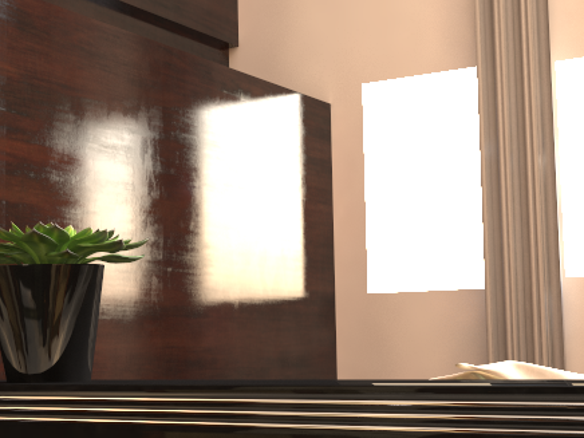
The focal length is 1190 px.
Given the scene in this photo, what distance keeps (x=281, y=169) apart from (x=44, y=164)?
1.80 meters

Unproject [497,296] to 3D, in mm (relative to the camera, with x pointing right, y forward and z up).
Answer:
(1006, 5915, -382)

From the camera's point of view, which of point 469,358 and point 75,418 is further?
point 469,358

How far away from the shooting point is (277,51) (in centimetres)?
674

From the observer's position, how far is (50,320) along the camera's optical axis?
4.73ft

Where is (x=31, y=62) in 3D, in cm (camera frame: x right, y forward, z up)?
(-99, 444, 59)

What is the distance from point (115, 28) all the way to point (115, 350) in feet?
4.37

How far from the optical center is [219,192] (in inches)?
217

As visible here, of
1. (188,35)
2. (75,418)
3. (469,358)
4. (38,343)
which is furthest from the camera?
(188,35)

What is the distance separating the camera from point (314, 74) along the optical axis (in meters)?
6.61

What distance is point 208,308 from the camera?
5.35 metres

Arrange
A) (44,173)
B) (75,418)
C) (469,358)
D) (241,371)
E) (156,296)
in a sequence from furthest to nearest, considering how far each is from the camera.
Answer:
(469,358) → (241,371) → (156,296) → (44,173) → (75,418)

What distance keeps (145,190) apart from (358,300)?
1.75 meters

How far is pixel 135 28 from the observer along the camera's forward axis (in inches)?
242

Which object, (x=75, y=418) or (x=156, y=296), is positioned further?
(x=156, y=296)

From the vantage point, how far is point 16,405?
137 cm

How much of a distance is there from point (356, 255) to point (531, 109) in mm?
1210

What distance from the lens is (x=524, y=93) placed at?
5.89 metres

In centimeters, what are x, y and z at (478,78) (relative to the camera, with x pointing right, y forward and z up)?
(93, 601, 70)

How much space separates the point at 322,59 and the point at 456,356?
1793 millimetres

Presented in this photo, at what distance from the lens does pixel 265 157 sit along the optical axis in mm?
5897

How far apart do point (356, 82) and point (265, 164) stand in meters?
0.89

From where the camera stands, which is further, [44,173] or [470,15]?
[470,15]
